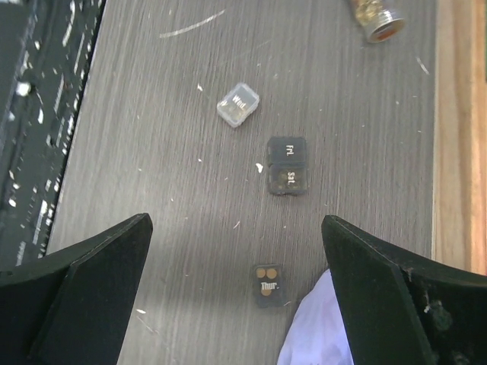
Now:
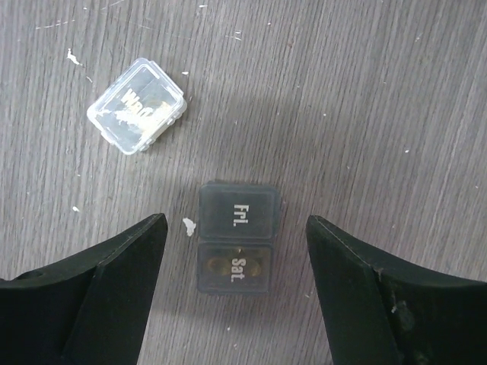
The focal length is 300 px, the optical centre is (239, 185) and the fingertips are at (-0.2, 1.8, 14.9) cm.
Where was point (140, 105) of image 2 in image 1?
[240, 102]
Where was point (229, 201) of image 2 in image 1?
[283, 143]
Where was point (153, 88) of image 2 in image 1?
[246, 95]
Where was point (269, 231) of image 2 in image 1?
[304, 157]
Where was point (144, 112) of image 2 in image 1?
[242, 105]
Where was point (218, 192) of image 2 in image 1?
[277, 140]
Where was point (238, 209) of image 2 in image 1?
[288, 147]
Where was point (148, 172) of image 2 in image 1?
[237, 140]
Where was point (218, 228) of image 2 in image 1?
[279, 157]
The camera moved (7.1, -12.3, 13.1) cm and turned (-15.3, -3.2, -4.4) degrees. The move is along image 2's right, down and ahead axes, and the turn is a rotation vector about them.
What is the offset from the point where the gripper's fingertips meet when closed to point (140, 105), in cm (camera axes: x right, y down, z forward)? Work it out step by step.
In image 1: (240, 102)
Lens distortion: small
With the camera's turn undone = (240, 102) rotated by (15.3, 3.2, 4.4) degrees = (269, 7)
Disparity in x = 269 − 140 = 129 px
Pixels from centre = 269 − 239 = 30 px
Depth = (focal length × move right − pixels from centre × move ahead) / disparity = (300 × 7.1 − 30 × 13.1) / 129 = (2130 − 393) / 129 = 1737 / 129 = 13.5 cm
Right of the camera = (x − centre x) × depth / focal length = (140 − 239) × 13.5 / 300 = -4.5 cm
Down from the camera = (y − centre y) × depth / focal length = (105 − 185) × 13.5 / 300 = -3.6 cm
From the fingertips = (right, down, depth) − fingertips = (-4.5, -3.6, 13.5) − (-0.2, 1.8, 14.9) = (-4.3, -5.4, -1.4) cm
If I closed now, would that point be between the fingertips? no
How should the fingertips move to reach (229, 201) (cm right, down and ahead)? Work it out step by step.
In image 1: (283, 143)
Lens distortion: small
With the camera's turn undone = (283, 143) rotated by (15.3, 3.2, 4.4) degrees = (311, 60)
Disparity in y = 60 − 201 = -141 px
Pixels from centre = 60 − 185 = -125 px
Depth = (focal length × move down − pixels from centre × move ahead) / disparity = (300 × (-12.3) − (-125) × 13.1) / (-141) = (-3690 − (-1637.5)) / (-141) = -2052.5 / (-141) = 14.6 cm
Right of the camera = (x − centre x) × depth / focal length = (229 − 239) × 14.6 / 300 = -0.5 cm
Down from the camera = (y − centre y) × depth / focal length = (201 − 185) × 14.6 / 300 = 0.8 cm
From the fingertips = (right, down, depth) − fingertips = (-0.5, 0.8, 14.6) − (-0.2, 1.8, 14.9) = (-0.3, -1.0, -0.3) cm
If I closed now, would that point be between the fingertips? maybe
